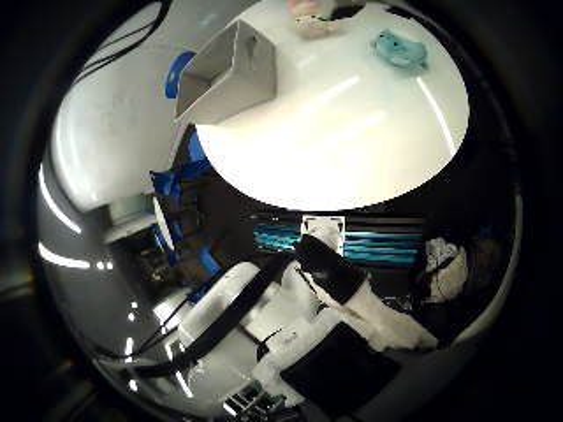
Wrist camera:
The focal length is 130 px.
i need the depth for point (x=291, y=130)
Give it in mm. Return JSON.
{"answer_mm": 305}
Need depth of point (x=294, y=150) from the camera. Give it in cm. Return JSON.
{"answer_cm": 31.6}
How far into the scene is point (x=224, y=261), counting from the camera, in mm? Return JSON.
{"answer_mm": 2390}
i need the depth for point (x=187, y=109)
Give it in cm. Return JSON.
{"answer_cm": 26.4}
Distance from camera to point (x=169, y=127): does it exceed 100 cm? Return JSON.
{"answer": true}
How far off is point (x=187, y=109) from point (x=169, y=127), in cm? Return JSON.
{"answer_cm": 263.1}
